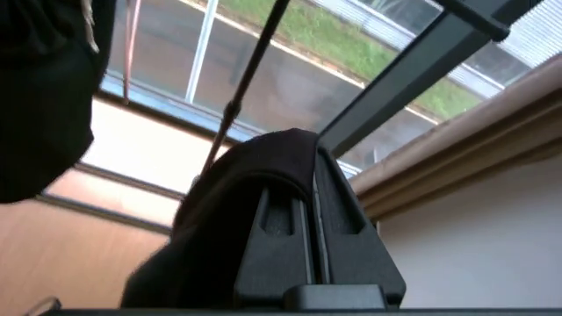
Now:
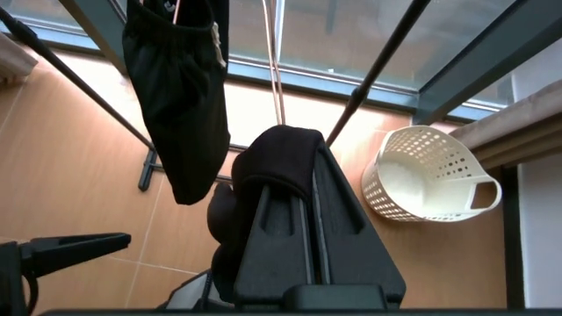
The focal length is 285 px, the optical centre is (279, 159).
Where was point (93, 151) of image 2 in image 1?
out of view
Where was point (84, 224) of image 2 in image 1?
out of view
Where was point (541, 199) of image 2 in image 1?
[392, 253]
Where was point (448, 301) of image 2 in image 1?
out of view
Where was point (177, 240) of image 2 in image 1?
out of view
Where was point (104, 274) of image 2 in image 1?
out of view
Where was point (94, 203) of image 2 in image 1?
out of view
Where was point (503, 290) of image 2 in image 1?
out of view
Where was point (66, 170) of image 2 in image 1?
out of view
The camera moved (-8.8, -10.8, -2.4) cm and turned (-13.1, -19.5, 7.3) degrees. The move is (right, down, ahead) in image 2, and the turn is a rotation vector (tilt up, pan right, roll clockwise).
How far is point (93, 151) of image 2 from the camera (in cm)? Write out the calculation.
Match in image 1: out of view, so can't triangulate
Depth ≈ 131.9 cm
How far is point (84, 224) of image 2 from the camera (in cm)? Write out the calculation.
Match in image 1: out of view, so can't triangulate
Depth ≈ 123.0 cm
